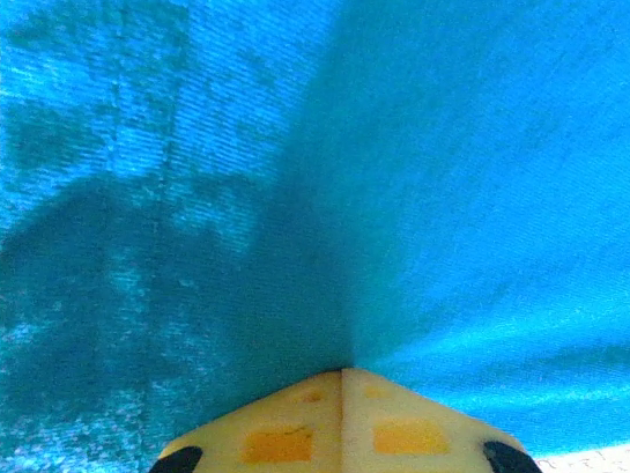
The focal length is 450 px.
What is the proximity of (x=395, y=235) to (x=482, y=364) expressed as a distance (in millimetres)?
43

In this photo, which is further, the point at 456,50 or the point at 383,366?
the point at 383,366

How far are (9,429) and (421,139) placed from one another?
0.279 ft

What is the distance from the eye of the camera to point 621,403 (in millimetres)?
126

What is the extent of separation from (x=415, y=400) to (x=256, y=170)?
0.154 ft

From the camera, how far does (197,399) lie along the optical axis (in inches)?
3.41

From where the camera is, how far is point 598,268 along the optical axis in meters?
0.104

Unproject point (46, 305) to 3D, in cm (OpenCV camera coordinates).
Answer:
(-4.1, 1.1, 7.0)

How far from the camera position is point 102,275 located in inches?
2.83

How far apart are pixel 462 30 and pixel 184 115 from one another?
4.7 centimetres

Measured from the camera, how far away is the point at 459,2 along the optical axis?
0.229ft

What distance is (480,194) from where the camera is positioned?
8.7 centimetres

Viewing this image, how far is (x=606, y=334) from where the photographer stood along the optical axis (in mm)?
114

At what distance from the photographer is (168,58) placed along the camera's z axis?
6.3cm

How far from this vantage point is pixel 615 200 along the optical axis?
0.317ft

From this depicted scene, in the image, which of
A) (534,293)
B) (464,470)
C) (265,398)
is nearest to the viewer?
(464,470)

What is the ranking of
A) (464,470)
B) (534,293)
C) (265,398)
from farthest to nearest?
(534,293), (265,398), (464,470)

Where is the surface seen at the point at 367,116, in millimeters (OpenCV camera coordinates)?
(9, -20, 76)

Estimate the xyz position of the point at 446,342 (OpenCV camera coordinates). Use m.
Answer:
(0.029, 0.023, 0.098)

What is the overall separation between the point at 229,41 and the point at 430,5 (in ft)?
0.105

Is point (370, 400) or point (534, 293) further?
point (534, 293)

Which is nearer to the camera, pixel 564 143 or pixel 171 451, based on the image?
pixel 171 451

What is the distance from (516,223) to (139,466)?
8.9 centimetres
